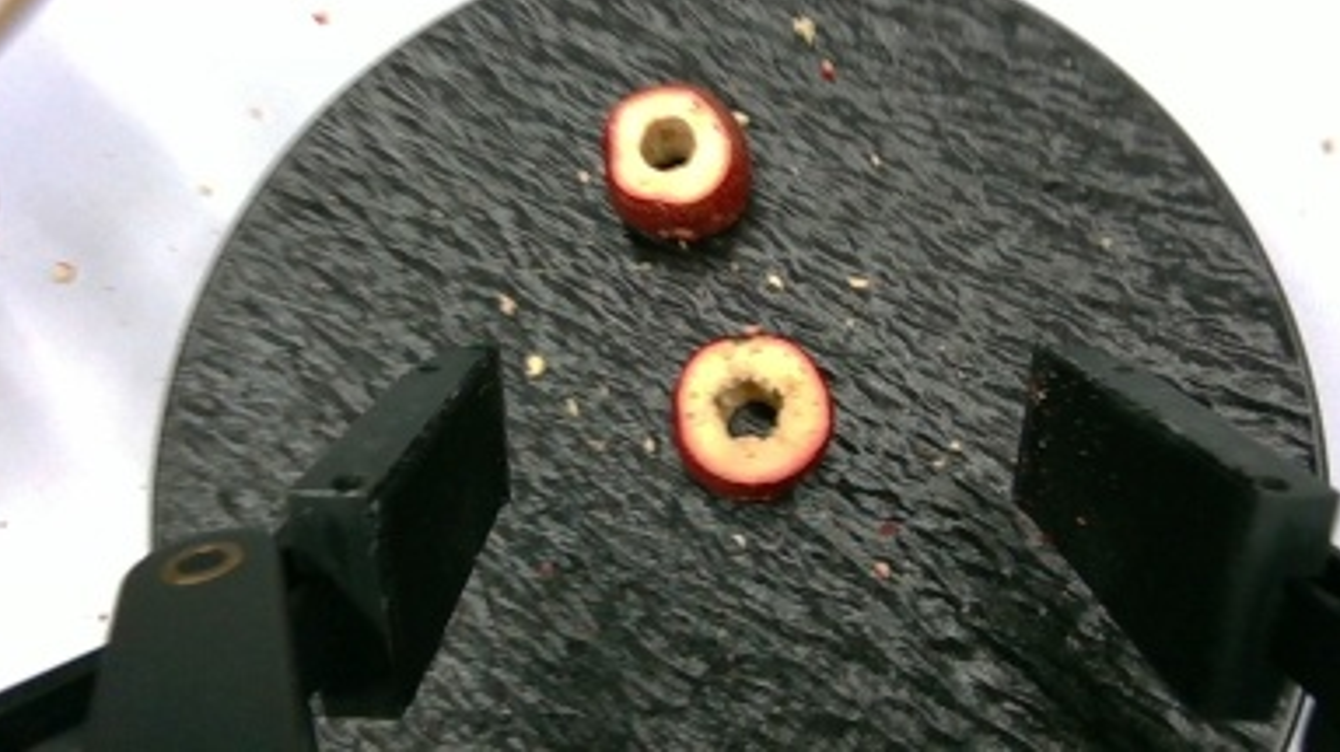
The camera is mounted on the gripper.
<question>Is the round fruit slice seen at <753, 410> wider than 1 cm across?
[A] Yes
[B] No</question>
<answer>[A]</answer>
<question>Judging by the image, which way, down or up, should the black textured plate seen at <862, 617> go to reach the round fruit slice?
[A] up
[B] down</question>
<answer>[A]</answer>
